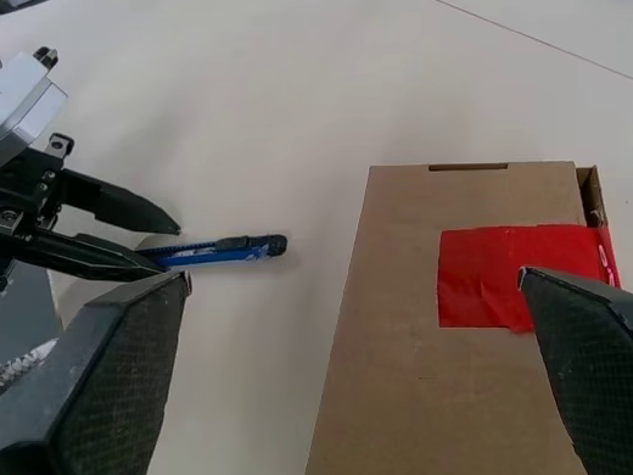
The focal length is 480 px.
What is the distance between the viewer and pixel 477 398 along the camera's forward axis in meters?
0.139

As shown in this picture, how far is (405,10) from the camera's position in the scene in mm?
440

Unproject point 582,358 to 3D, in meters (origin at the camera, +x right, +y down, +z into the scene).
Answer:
(0.044, 0.020, 0.077)

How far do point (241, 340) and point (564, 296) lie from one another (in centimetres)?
18.4

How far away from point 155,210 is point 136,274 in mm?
47

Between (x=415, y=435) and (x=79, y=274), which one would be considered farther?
(x=79, y=274)

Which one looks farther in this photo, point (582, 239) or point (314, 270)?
point (314, 270)

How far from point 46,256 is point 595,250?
255mm

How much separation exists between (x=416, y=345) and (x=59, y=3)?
72.1 centimetres

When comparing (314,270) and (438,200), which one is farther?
(314,270)

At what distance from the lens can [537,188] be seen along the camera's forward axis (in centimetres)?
19.3

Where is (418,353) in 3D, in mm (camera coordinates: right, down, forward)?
(33, 38, 154)

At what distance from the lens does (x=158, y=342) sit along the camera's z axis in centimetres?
8.5

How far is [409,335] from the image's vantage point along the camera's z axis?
0.160 meters

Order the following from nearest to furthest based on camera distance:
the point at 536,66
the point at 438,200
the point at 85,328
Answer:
the point at 85,328
the point at 438,200
the point at 536,66

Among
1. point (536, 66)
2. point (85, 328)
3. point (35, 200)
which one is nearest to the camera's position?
point (85, 328)

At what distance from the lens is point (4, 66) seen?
226 millimetres

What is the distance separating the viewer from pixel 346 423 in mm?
144

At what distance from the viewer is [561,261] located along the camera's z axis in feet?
0.537

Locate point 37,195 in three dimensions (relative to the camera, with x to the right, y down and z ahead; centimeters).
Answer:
(-14.4, -2.2, 25.5)

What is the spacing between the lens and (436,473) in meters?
0.128

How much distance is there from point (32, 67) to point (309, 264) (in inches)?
6.42
